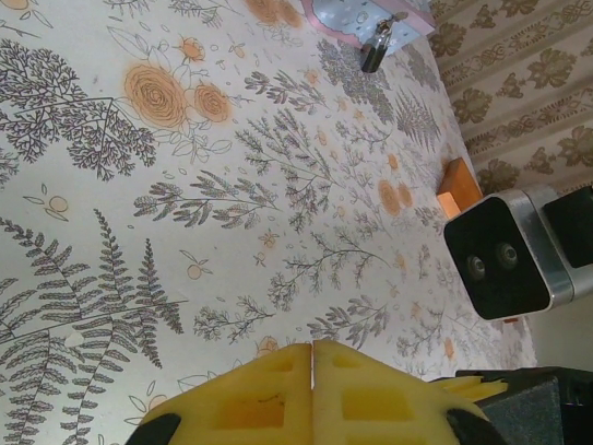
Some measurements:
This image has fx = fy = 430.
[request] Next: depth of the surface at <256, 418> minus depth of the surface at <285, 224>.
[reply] about -221 mm
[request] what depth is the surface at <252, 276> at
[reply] about 259 mm
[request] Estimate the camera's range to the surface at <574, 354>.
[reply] about 146 mm
